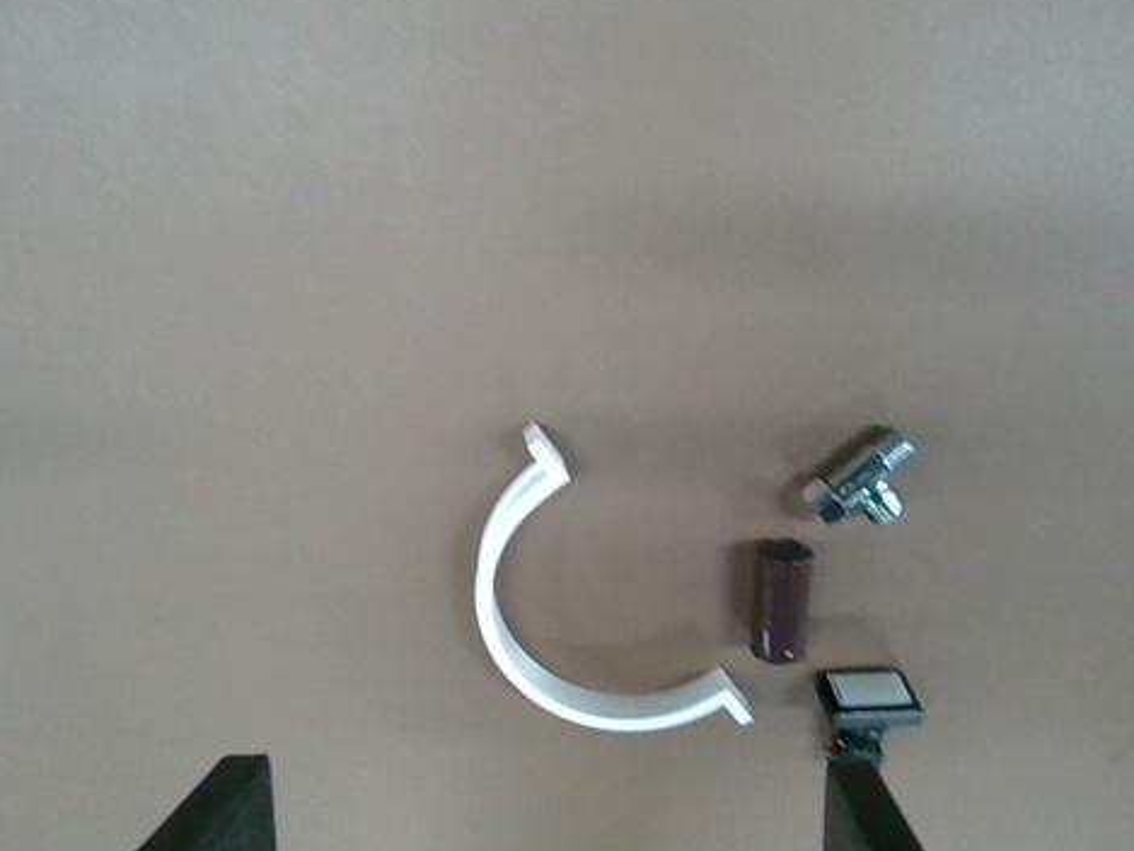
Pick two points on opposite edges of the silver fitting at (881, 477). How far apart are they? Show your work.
Real span: about 5.6 cm
Edge pixels: (825, 522), (912, 453)
Apparent span = sqrt((912 - 825)^2 + (522 - 453)^2) = 111 px
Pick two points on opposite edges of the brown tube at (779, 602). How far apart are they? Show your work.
Real span: about 6.6 cm
Edge pixels: (776, 663), (784, 540)
Apparent span = sqrt((784 - 776)^2 + (663 - 540)^2) = 123 px
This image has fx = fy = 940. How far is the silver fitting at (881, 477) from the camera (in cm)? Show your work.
Distance = focal length * real span / apparent span = 940 * 5.6 / 111 = 47.4 cm
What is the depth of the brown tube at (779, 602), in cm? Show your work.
Distance = focal length * real span / apparent span = 940 * 6.6 / 123 = 50.4 cm
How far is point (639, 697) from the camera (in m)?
0.521
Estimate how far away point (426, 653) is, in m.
0.505
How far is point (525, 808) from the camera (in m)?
0.543
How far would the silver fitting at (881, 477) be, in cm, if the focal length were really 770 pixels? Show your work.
Distance = focal length * real span / apparent span = 770 * 5.6 / 111 = 38.8 cm
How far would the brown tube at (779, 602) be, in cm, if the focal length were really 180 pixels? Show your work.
Distance = focal length * real span / apparent span = 180 * 6.6 / 123 = 9.7 cm
